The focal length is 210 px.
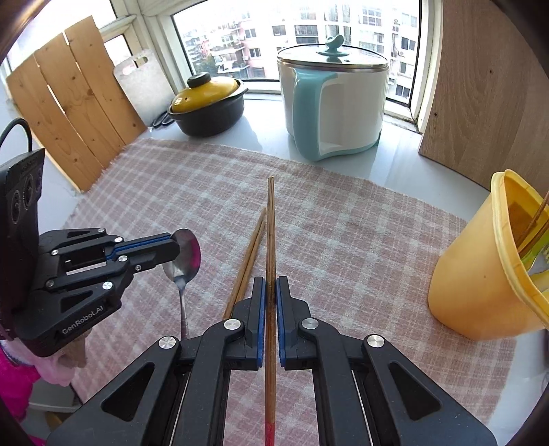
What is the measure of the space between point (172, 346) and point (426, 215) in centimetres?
29.9

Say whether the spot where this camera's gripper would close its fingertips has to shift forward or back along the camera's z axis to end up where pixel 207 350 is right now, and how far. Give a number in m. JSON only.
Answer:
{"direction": "back", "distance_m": 0.067}

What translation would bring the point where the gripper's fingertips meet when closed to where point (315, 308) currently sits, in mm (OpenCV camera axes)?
(44, 44, 69)

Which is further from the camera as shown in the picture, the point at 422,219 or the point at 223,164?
the point at 223,164

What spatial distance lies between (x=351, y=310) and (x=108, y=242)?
22.9cm

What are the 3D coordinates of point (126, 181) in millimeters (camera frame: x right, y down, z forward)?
(-309, -101, 370)

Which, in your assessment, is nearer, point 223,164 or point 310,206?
point 310,206

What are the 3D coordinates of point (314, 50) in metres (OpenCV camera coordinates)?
(0.066, -0.266, 0.229)

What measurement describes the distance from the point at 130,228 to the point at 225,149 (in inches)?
8.49

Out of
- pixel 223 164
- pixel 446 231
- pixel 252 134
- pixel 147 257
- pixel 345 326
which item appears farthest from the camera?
pixel 252 134

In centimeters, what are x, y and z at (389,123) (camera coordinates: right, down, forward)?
(24.1, -21.2, 34.1)

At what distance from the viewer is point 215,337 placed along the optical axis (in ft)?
0.228

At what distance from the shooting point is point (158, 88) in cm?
46.4

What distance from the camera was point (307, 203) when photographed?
0.866 feet

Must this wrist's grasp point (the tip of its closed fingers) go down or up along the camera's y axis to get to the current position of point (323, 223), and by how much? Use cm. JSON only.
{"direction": "up", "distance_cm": 4.2}

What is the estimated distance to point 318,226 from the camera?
244 millimetres

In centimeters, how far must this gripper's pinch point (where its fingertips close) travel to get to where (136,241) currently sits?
10.8

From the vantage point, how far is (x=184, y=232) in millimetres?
162

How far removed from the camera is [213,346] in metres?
0.065

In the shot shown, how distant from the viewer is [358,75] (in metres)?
0.186

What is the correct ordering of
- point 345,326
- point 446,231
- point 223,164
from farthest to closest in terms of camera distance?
point 223,164 > point 446,231 > point 345,326

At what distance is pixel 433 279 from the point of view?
17.4 centimetres

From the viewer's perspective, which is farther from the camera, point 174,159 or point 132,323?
point 174,159

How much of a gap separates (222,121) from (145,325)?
0.371 m

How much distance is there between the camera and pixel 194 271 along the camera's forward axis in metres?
0.172

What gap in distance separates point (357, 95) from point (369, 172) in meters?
0.114

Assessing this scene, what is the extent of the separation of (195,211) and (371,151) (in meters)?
0.290
